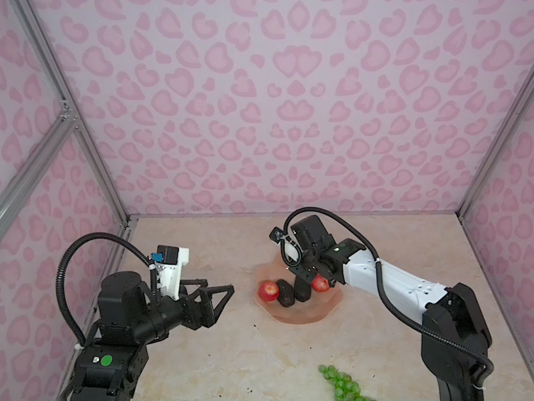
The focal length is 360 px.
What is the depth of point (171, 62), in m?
0.89
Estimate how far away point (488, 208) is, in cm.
113.8
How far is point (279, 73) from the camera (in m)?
0.91
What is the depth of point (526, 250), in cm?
97.8
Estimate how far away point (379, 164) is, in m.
1.12
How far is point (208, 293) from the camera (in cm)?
60.5
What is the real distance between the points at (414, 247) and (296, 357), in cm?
54.2
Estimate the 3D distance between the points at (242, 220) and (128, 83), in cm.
52.9
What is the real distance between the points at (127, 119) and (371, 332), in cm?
89.0
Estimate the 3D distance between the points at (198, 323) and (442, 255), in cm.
85.2
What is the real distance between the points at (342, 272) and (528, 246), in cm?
64.5
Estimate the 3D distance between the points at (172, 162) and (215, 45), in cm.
37.8
